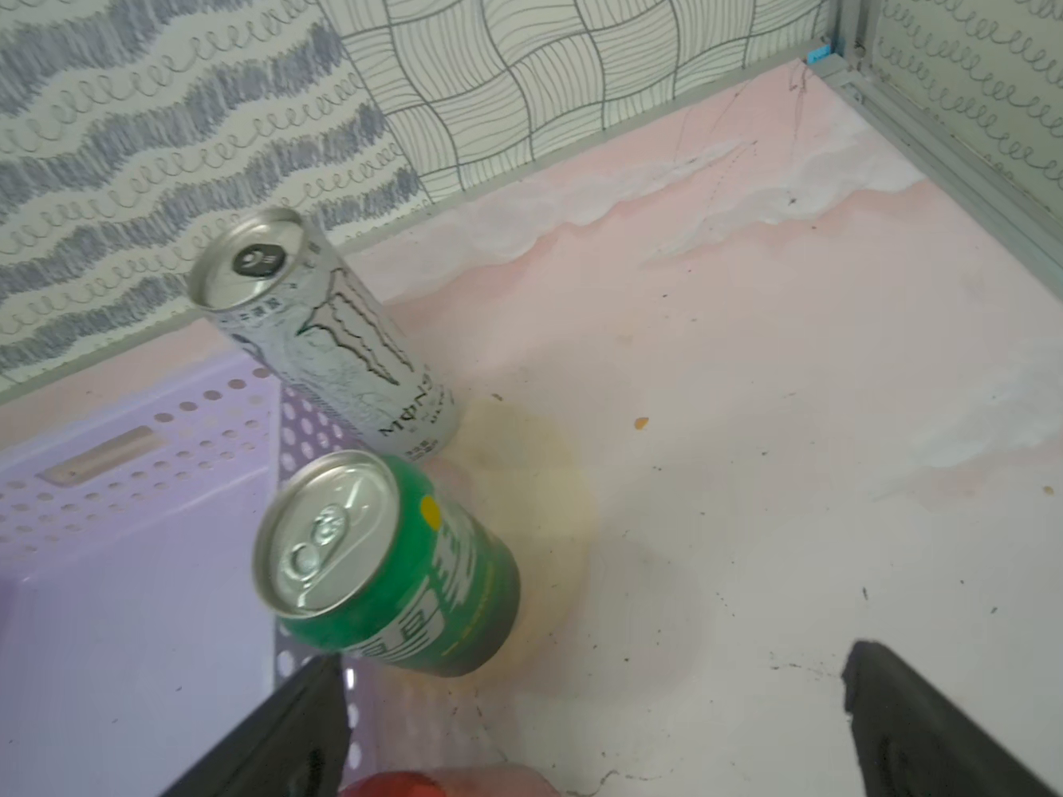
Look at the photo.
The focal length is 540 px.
**Question:** how big is the green can at <384, 576> lengthwise
[m] Return JSON.
**Answer:** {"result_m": 0.114}

**Question:** How far is the green can at <384, 576> from where the picture was taken? [m] Return JSON.
**Answer:** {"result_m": 0.174}

**Question:** what depth is the slim silver can at <273, 284> at
[m] Return JSON.
**Answer:** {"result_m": 0.212}

**Question:** Please report the distance between the lens and the lavender perforated plastic basket at <60, 643>. [m] Return JSON.
**Answer:** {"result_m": 0.318}

**Question:** Measure the straight-line distance from the slim silver can at <273, 284> to the green can at <384, 576>. [m] Return JSON.
**Answer:** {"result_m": 0.117}

